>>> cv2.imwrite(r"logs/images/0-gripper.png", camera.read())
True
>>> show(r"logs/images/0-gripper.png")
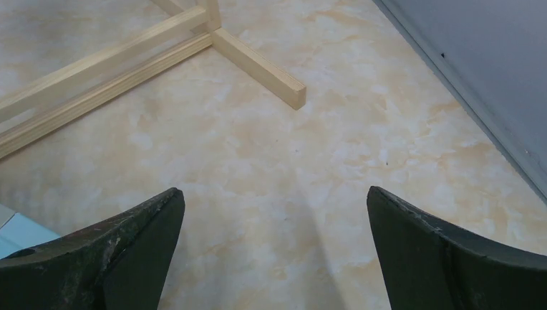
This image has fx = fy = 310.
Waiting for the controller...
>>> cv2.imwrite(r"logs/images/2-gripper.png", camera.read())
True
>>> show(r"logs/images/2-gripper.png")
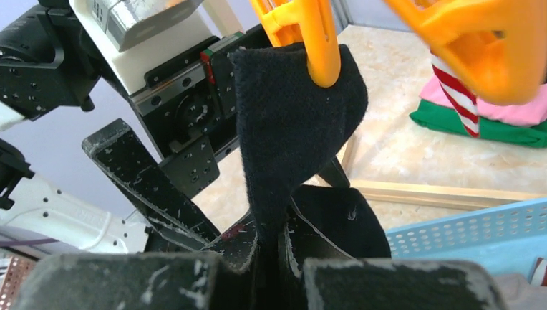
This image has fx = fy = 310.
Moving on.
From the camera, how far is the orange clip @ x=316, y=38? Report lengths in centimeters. Close to 8.9 cm.
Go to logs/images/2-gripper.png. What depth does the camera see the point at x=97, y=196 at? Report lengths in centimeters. It's about 76.9 cm away.
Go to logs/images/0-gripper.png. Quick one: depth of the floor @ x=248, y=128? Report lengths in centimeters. Close to 28.0 cm.
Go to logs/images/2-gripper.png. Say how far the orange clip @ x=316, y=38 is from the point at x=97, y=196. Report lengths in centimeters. Best guess: 82.4 cm.
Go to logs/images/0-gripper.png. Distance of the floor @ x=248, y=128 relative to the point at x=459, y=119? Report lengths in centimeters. My estimate is 19.5 cm.
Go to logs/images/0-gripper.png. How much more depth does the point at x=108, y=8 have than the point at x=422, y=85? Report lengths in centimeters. That's about 8.7 cm.
